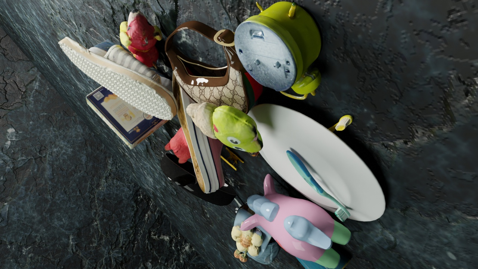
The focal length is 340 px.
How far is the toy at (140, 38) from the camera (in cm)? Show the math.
Edges: (120, 23), (158, 57)
Actual size parallel to the image plane ≈ 9.2 cm
Size in pixels = √((158 - 120)² + (57 - 23)²) = 51 px
Distance from the camera = focal length · actual size / size in pixels = 340 · 9.2 / 51 = 61.3 cm
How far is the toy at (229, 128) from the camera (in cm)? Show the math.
Edges: (187, 106), (262, 144)
Actual size parallel to the image plane ≈ 11.6 cm
Size in pixels = √((262 - 187)² + (144 - 106)²) = 84 px
Distance from the camera = focal length · actual size / size in pixels = 340 · 11.6 / 84 = 47.0 cm
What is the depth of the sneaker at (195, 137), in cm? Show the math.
Edges: (174, 77), (209, 192)
Actual size parallel to the image plane ≈ 21.8 cm
Size in pixels = √((209 - 174)² + (192 - 77)²) = 120 px
Distance from the camera = focal length · actual size / size in pixels = 340 · 21.8 / 120 = 61.8 cm
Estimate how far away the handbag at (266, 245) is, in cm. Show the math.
Edges: (236, 210), (274, 259)
Actual size parallel to the image plane ≈ 15.3 cm
Size in pixels = √((274 - 236)² + (259 - 210)²) = 62 px
Distance from the camera = focal length · actual size / size in pixels = 340 · 15.3 / 62 = 83.9 cm
